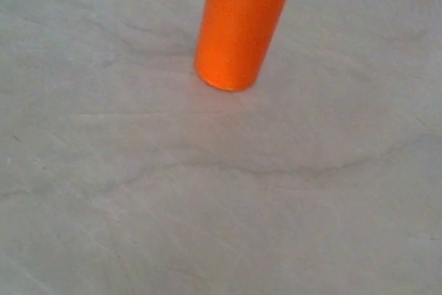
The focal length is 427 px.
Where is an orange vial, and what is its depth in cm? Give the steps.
Location: (244, 17)
Opposite edges: (203, 5), (277, 21)
Size in the image = √((277 − 203)² + (21 − 5)²) = 76 px
Actual size ≈ 5.1 cm
Depth = focal length × actual size ÷ size in the image = 427 × 5.1 ÷ 76 = 28.7 cm
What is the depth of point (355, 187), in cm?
30.9
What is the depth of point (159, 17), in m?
0.349
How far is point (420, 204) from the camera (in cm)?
31.6
